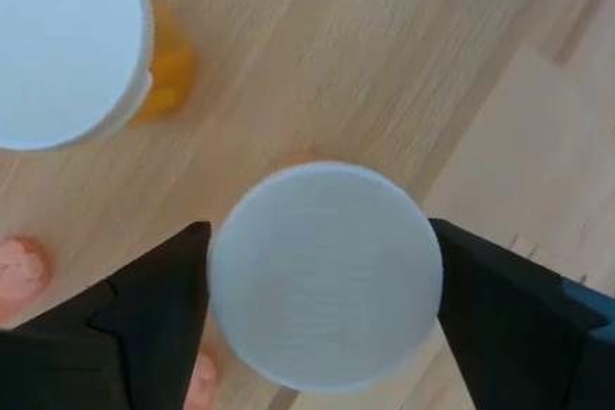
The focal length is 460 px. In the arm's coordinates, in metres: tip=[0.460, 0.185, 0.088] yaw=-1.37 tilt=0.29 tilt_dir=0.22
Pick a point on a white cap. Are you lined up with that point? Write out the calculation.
White cap: pixel (322, 274)
Going straight down, the gripper lands at: (316, 242)
Gap right in the picture: about -0.001 m
Gap up in the picture: about 0.000 m
Picture right, in the arm's axes = (cos(yaw), sin(yaw)) = (cos(-1.37), sin(-1.37)) = (0.199, -0.980)
Picture up, in the arm's axes = (-sin(yaw), cos(yaw)) = (0.980, 0.199)
Move = gap right * picture right + gap up * picture up = -0.001 * (0.199, -0.980) + 0.000 * (0.980, 0.199) = (0.000, 0.001) m
New position = tip + move = (0.460, 0.185) + (0.000, 0.001) = (0.460, 0.186) m
Distance to move = sqrt(0.000^2 + 0.001^2) = 0.001 m
Lined up (within 0.02 m)? 0.001 < 0.02, so yes
